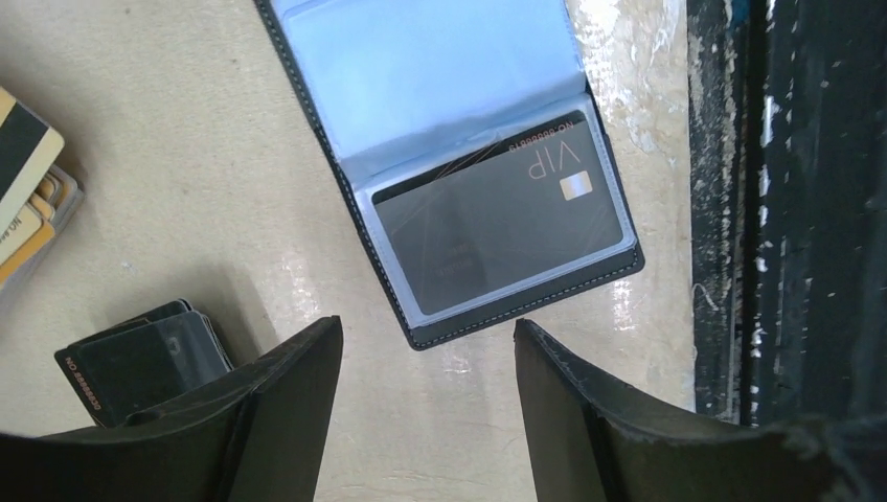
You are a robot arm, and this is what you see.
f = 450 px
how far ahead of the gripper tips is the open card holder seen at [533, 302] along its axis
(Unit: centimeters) 2.9 centimeters
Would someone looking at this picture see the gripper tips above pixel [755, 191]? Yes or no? No
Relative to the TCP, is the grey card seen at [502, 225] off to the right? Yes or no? Yes
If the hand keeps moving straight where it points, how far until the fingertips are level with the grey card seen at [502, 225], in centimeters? 4.4 centimeters
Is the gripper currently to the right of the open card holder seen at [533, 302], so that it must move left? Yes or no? No
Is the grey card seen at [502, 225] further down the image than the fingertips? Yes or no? No
